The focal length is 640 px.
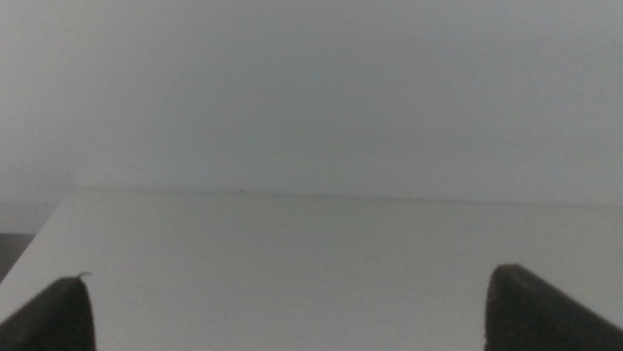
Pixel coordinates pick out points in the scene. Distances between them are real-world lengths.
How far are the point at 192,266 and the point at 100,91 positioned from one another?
205 mm

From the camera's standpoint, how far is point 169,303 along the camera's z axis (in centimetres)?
47.9

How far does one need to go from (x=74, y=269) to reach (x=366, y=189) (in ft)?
0.966

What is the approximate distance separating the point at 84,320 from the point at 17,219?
616mm

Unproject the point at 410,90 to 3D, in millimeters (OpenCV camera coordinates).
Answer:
(94, -81, 618)

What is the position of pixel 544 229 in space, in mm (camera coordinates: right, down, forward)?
(217, 50, 625)

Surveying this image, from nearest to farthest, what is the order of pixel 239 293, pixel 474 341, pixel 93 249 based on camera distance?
pixel 474 341 < pixel 239 293 < pixel 93 249

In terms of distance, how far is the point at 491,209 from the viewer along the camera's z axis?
2.157ft

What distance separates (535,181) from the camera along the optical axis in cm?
66.3

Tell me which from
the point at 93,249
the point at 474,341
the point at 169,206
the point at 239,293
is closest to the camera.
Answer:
the point at 474,341

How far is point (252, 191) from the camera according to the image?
65.9 cm

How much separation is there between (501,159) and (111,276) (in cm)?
38.7

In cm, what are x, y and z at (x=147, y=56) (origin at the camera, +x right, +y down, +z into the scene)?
(-15.5, -11.3, 59.6)

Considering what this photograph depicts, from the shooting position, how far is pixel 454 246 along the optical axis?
1.918ft

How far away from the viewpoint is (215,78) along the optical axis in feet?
1.990

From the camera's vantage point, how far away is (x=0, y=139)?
0.628 metres

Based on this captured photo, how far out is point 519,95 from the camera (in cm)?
62.4

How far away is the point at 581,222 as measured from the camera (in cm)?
64.1

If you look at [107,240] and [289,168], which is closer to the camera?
[107,240]

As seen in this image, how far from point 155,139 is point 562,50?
393mm

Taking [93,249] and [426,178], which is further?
[426,178]

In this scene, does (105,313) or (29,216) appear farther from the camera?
(29,216)

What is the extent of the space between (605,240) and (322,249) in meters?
0.261
